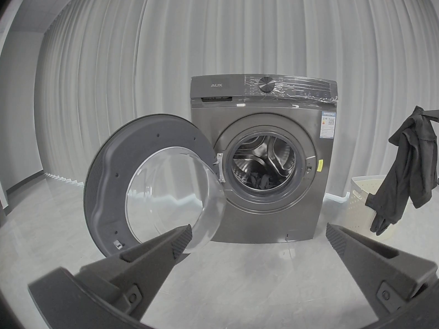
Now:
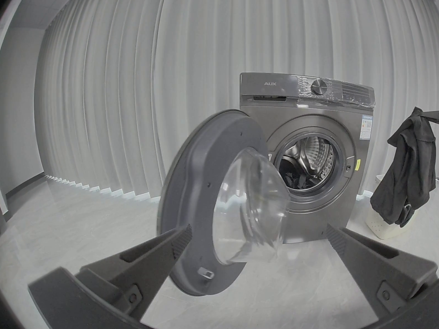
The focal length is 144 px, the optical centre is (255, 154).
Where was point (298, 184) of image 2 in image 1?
[260, 184]
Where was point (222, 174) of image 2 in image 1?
[132, 168]
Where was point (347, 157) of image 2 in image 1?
[306, 157]
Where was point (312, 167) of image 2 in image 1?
[283, 167]
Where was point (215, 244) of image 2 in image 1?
[131, 225]
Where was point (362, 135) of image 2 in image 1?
[323, 133]
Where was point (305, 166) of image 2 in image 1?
[276, 166]
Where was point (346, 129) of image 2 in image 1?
[302, 127]
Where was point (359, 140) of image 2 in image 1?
[320, 139]
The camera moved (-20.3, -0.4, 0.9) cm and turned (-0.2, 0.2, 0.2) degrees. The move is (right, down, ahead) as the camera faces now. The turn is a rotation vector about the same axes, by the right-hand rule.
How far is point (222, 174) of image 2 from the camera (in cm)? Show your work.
Same point in image 1: (132, 168)
Lens distortion: too large to triangulate
Estimated depth ≈ 23.5 cm
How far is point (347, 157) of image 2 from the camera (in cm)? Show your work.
Same point in image 1: (306, 157)
Lens distortion: too large to triangulate
Estimated depth ≈ 59.7 cm
